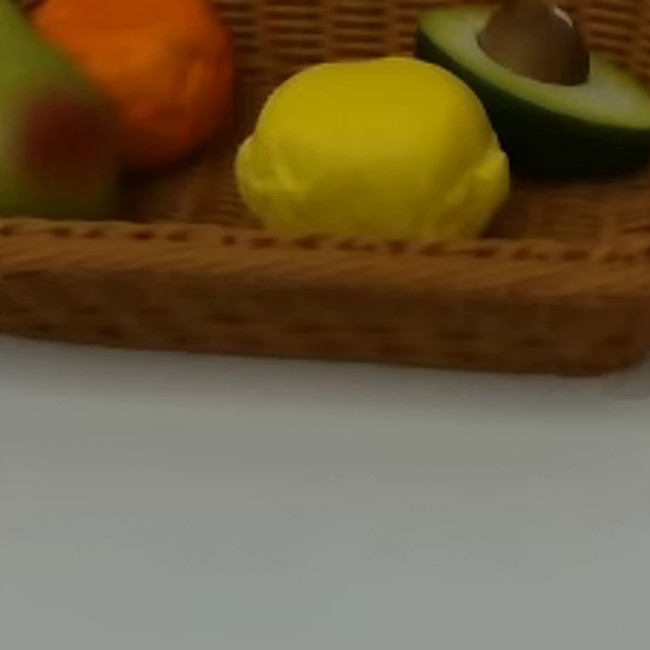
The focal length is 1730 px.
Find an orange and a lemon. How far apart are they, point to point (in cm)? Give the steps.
Orange: pixel (136, 24), depth ~ 57.9 cm
Lemon: pixel (375, 148), depth ~ 53.0 cm
Offset across the image ~ 9.5 cm
Depth offset = 57.9 - 53.0 = 4.9 cm
Total distance = sqrt(offset across the image**2 + depth offset**2) = sqrt(9.5**2 + 4.9**2) = 10.7 cm
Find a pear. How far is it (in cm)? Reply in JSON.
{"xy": [4, 125], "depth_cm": 53.5}
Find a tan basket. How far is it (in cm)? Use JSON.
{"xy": [579, 277], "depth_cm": 48.7}
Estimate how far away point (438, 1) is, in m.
0.629
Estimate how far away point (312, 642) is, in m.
0.485
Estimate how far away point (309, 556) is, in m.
0.508
